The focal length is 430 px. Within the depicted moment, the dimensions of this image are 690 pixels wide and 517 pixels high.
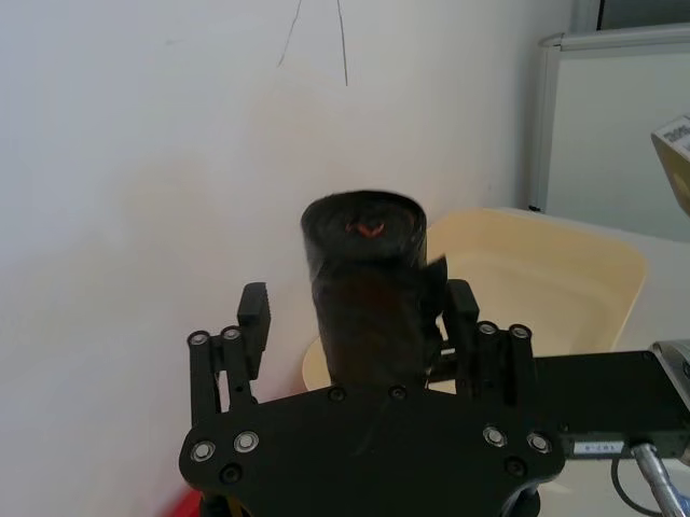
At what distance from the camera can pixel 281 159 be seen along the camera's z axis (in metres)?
0.38

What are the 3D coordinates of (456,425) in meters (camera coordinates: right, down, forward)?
(0.029, 0.042, 0.108)

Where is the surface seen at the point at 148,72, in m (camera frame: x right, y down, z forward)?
(-0.123, -0.117, 0.263)

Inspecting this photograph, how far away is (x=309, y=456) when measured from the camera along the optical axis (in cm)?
10.2

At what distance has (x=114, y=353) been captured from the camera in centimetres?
29.1

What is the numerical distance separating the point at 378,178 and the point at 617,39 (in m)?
0.51

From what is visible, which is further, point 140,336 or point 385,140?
point 385,140

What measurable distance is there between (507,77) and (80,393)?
29.52 inches

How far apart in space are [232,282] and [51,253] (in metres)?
0.14

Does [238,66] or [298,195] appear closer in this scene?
[238,66]

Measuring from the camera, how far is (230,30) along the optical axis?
29.8cm

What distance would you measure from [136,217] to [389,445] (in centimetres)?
24.6

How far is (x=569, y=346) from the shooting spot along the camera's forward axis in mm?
480

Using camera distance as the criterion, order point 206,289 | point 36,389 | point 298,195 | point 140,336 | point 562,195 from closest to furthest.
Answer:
point 36,389 < point 140,336 < point 206,289 < point 298,195 < point 562,195

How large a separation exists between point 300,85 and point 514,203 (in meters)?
0.70

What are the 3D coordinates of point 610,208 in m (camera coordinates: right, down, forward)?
(0.518, -0.101, 0.817)

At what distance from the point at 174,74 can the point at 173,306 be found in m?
0.17

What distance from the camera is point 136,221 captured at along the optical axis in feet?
0.93

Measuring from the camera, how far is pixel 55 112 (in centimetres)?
23.1

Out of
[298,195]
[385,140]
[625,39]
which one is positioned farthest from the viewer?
[625,39]

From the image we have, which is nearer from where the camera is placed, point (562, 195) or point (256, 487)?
point (256, 487)

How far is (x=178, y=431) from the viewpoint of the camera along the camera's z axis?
0.35 metres

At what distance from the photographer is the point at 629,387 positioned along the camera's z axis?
0.18m
